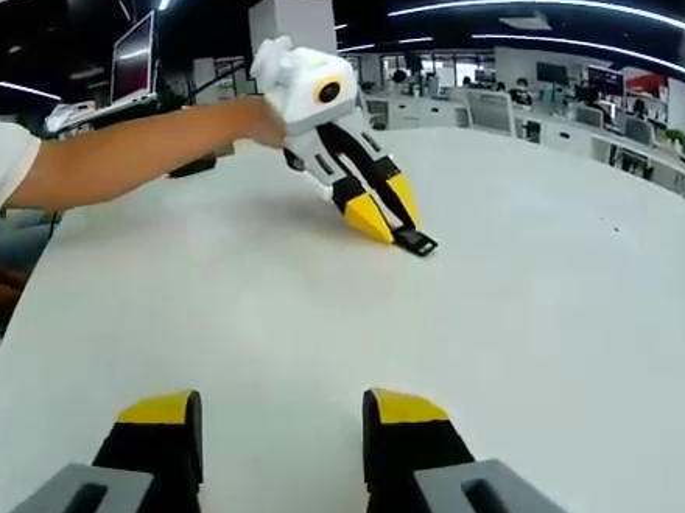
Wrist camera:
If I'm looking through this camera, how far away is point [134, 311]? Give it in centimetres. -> 19.8
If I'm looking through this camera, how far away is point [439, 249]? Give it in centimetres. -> 26.9
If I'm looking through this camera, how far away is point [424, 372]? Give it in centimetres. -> 15.8
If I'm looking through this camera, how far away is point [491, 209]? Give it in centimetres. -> 34.5
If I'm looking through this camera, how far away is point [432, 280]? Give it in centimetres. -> 22.9
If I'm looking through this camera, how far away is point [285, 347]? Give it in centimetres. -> 17.5
